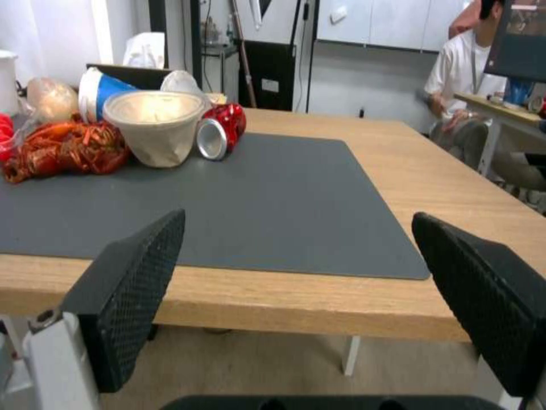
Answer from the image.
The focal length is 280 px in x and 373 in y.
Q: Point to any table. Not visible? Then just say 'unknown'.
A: (318, 302)
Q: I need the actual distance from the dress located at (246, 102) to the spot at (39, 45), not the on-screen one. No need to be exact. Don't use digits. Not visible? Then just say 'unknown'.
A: unknown
